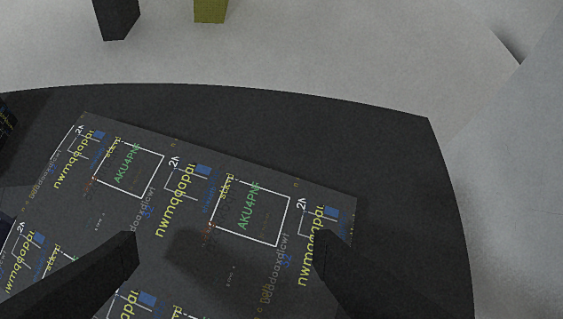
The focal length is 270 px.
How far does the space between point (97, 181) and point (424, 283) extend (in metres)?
0.282

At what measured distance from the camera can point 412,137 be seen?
0.289 m

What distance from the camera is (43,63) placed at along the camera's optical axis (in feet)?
3.452

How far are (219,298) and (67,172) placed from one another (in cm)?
14.6

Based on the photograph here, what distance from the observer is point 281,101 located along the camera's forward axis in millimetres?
272

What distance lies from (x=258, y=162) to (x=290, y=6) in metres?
1.866

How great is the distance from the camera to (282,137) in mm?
247

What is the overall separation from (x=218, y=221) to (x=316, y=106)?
17.0 cm

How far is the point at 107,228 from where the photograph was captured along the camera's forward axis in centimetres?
14.2

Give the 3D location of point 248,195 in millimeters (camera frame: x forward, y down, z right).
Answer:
(176, 24, -22)

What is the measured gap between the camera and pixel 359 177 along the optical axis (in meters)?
0.241

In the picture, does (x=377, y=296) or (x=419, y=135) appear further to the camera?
(x=419, y=135)

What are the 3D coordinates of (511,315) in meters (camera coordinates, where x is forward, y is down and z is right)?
(0.202, 0.180, 0.297)

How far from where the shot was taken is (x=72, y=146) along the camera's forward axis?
166 millimetres

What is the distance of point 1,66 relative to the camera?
39.11 inches

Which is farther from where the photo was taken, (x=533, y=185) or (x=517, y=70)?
(x=517, y=70)
